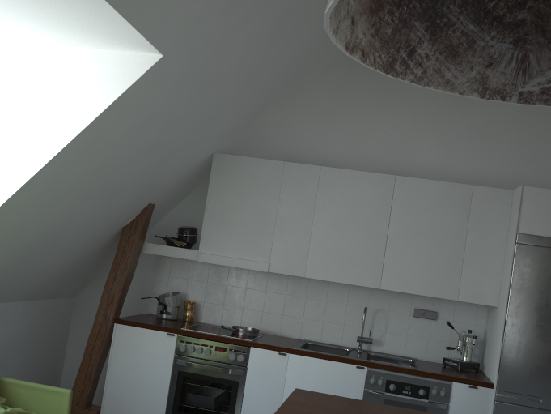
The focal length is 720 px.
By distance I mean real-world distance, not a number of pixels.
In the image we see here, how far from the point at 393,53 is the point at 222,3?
278cm

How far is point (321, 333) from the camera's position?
612 cm

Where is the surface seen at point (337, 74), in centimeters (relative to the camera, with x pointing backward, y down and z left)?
(-631, -116, -55)

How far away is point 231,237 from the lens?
5.85 meters

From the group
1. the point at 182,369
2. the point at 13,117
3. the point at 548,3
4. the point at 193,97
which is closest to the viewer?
the point at 548,3

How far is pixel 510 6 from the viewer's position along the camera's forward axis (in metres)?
1.40

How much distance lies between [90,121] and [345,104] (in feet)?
9.32

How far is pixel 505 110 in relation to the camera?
605cm

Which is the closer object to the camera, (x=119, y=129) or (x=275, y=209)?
(x=119, y=129)

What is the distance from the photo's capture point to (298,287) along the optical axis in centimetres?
619

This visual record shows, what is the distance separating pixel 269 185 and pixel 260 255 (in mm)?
571

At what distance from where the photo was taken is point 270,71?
535cm

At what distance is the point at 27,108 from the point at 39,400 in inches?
69.0

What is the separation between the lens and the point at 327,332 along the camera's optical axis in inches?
241

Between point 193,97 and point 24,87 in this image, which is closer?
point 24,87

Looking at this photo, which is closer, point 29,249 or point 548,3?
point 548,3

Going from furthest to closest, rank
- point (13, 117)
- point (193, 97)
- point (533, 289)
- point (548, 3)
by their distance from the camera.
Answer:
point (533, 289) > point (193, 97) > point (13, 117) > point (548, 3)

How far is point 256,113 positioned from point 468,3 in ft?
15.0

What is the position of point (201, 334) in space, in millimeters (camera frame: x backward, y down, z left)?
(-5532, 983, 570)

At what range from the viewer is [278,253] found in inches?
228

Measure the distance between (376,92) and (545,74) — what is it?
491 cm

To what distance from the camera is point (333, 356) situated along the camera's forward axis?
536 cm

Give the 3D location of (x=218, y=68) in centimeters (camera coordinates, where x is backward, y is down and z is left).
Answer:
(-462, -89, 37)
